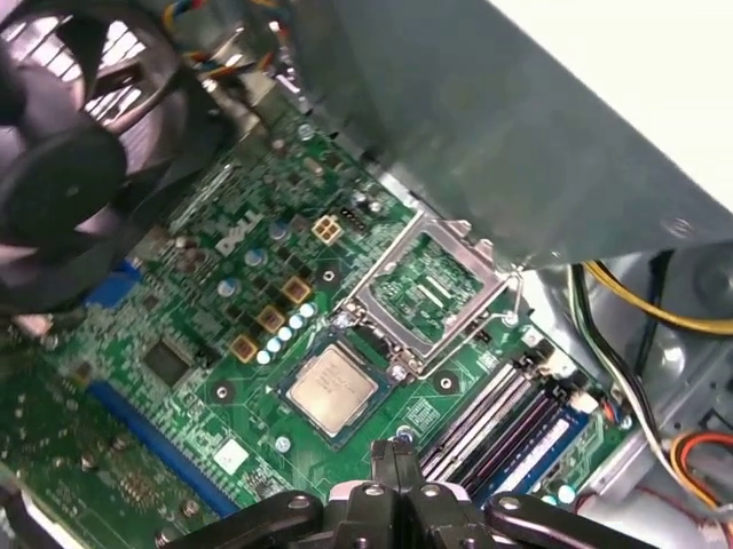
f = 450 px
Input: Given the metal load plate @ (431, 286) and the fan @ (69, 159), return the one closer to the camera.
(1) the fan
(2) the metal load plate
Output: 1
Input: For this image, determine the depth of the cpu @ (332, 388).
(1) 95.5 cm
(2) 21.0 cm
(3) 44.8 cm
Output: 2
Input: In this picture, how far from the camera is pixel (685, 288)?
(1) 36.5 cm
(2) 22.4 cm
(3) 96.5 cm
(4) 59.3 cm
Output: 2
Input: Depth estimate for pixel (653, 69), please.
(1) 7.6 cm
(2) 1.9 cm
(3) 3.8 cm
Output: 1
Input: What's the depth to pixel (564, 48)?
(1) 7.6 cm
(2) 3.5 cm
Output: 1
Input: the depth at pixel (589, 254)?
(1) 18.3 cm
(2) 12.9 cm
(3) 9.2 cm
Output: 2
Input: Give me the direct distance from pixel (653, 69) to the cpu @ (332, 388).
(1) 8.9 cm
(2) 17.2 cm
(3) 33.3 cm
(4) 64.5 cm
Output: 2
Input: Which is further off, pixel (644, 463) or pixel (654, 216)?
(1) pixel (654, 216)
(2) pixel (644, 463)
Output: 2
